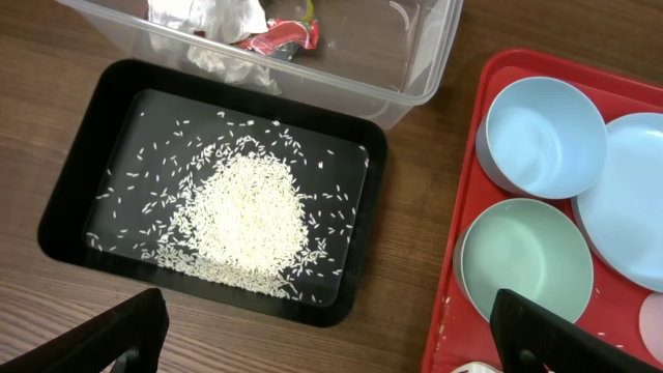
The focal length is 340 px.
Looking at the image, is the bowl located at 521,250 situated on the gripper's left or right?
Right, no doubt.
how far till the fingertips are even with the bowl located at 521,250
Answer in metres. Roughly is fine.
0.21 metres ahead.
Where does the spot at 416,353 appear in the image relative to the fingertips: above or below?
The spot at 416,353 appears below the fingertips in the image.
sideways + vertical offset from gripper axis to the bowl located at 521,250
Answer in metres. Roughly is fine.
The gripper should go 0.19 metres to the right and 0.13 metres down.
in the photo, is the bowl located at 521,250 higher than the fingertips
Yes.
